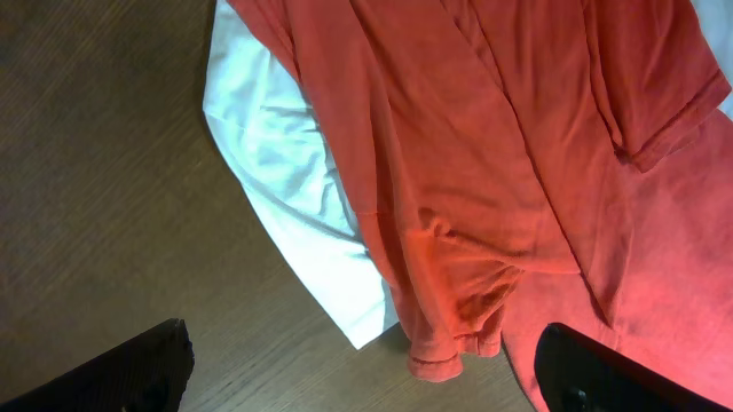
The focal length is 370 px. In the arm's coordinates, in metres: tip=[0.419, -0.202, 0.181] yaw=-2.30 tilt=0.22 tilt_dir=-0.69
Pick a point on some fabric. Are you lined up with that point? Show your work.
Fabric: at (268, 137)
Going straight down, the gripper lands at: (366, 205)
Gap right in the image ≈ -0.070 m
Gap up in the image ≈ 0.046 m
Image right, in the arm's axes = (cos(yaw), sin(yaw)) = (cos(-2.30), sin(-2.30)) = (-0.666, -0.746)
Image up, in the arm's axes = (-sin(yaw), cos(yaw)) = (0.746, -0.666)
Move = gap right × image right + gap up × image up = -0.070 × (-0.666, -0.746) + 0.046 × (0.746, -0.666) = (0.081, 0.022) m
New position = tip + move = (0.419, -0.202) + (0.081, 0.022) = (0.500, -0.180) m
Length of the move = √(0.081² + 0.022²) = 0.084 m
Lined up (within 0.02 m)? 0.084 ≥ 0.02, so no
